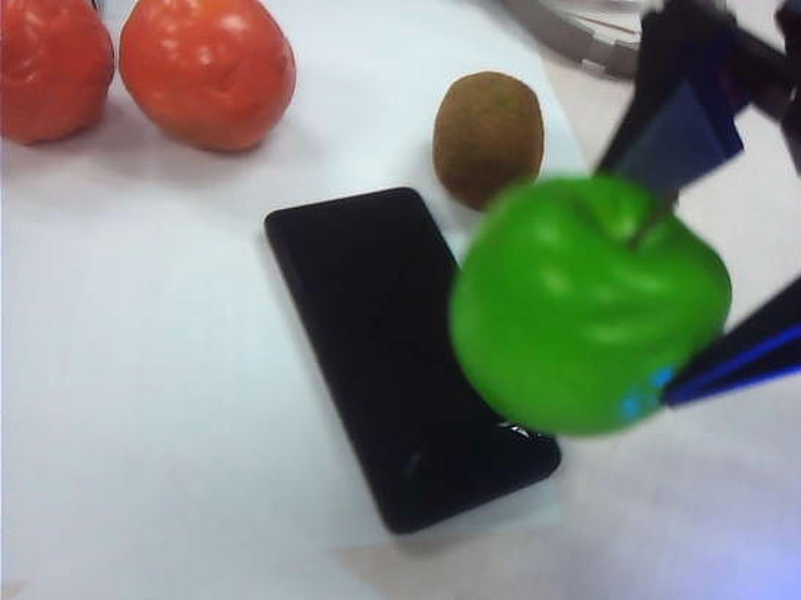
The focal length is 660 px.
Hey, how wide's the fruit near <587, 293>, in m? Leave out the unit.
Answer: 0.070
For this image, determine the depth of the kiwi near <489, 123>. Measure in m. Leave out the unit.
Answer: 0.322
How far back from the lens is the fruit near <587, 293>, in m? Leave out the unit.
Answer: 0.175
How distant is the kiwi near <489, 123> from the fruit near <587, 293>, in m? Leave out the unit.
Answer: 0.177
